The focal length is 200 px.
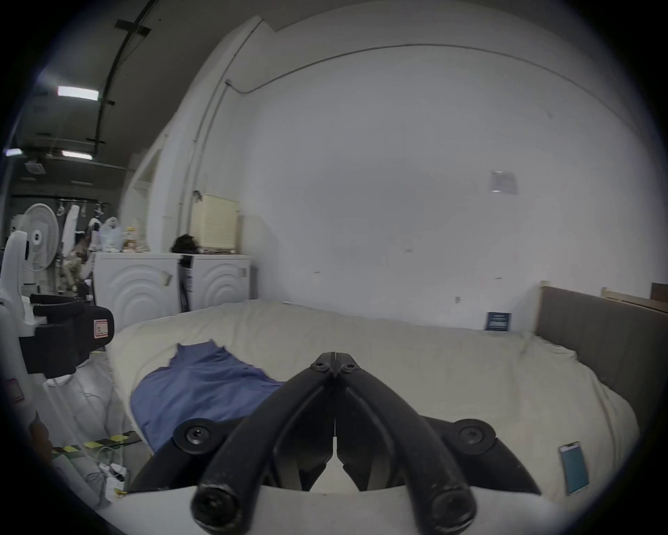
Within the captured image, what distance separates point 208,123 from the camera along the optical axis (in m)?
1.65

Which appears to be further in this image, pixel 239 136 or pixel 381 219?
pixel 239 136

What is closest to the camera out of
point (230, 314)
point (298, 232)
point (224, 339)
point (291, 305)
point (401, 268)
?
point (224, 339)

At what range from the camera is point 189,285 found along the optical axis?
3.551ft

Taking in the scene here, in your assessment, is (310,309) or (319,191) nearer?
(310,309)

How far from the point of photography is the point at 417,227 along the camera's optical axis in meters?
1.16

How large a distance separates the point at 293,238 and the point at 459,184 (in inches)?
50.65

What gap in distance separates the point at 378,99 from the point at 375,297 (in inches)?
62.48

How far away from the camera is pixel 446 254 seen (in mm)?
1091

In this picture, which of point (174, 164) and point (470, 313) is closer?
point (470, 313)

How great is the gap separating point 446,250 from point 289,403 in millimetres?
1259

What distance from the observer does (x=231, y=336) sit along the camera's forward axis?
2.425 ft

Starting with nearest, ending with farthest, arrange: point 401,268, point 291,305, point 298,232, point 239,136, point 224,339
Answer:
point 224,339 < point 401,268 < point 291,305 < point 298,232 < point 239,136

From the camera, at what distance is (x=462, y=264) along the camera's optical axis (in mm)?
1049

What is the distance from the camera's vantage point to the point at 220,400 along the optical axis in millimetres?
359

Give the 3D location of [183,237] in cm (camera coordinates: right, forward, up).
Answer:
(-119.9, 126.5, 23.8)

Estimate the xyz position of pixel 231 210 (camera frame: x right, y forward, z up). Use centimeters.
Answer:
(-92.0, 158.6, 51.8)

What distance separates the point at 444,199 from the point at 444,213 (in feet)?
0.30

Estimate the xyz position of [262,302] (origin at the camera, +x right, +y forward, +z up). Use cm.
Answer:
(-52.2, 136.5, -25.3)

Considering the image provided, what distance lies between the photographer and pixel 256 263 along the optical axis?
173.4 centimetres

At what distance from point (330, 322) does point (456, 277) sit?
809mm

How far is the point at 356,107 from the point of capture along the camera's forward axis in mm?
1291

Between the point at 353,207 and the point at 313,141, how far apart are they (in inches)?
28.99
